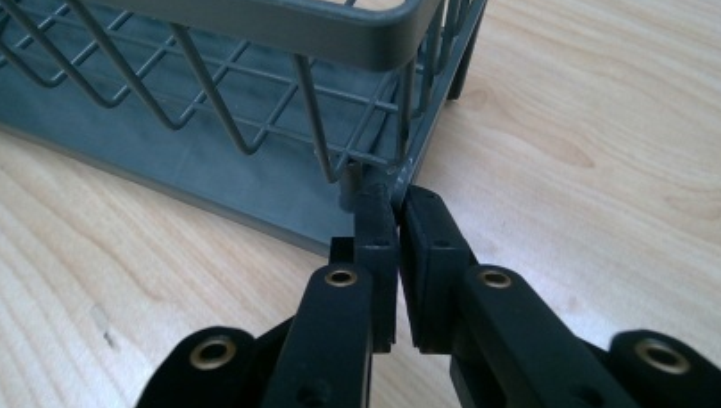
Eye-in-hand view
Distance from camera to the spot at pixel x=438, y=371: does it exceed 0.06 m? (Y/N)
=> Y
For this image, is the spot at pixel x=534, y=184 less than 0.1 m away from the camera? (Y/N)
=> N
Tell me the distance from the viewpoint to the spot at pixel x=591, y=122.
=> 0.171 m
